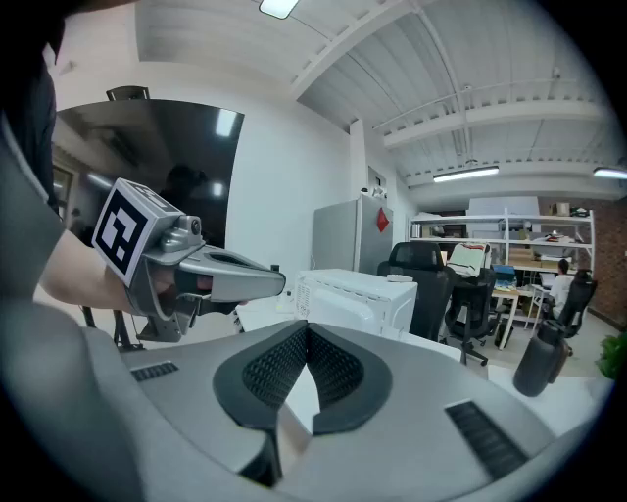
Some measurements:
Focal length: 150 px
Input: From the camera, how far is the point at column 438, row 221? Roughly is fine.
Output: 2.5 m
Input: Of the point at column 332, row 121 and the point at column 193, row 180, which has the smaller depth?
Output: The point at column 193, row 180
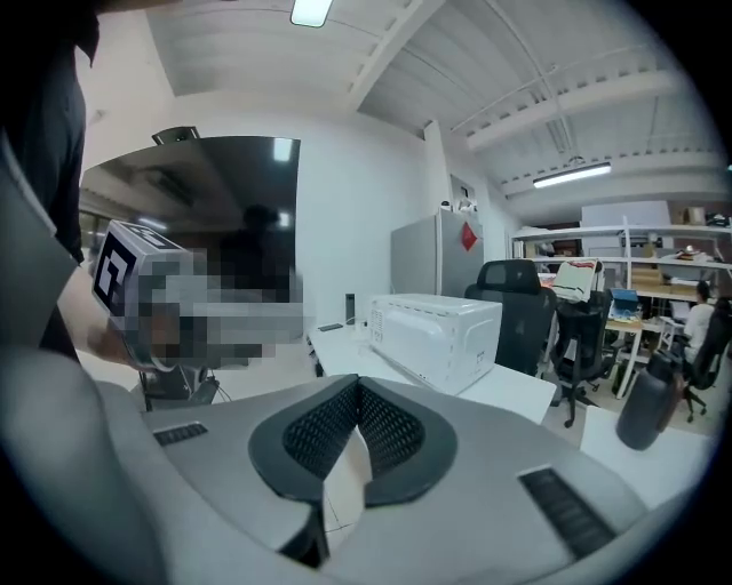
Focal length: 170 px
Input: From the camera, how far is the point at column 356, row 379? Roughly is fine.
Output: 0.1 m
Input: Of the point at column 422, row 344 and the point at column 307, row 295, which has the smaller depth?
Output: The point at column 422, row 344
